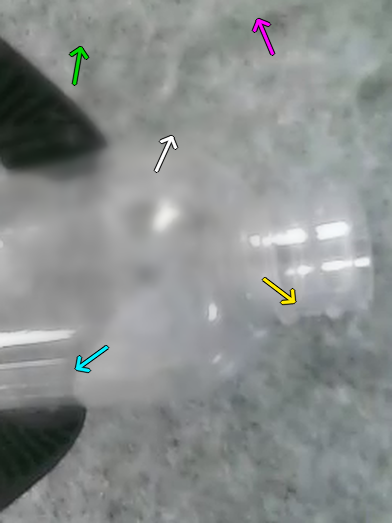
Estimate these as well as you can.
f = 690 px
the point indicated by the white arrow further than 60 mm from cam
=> Yes.
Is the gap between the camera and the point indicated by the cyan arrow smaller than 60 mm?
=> No.
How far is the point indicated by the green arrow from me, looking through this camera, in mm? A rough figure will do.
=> 143 mm.
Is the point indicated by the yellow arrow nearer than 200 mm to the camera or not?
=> Yes.
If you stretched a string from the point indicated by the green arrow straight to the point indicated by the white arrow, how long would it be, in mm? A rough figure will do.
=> 29 mm.
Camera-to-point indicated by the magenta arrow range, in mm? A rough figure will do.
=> 129 mm.
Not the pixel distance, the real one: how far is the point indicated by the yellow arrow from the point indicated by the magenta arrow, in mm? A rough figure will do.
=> 52 mm.
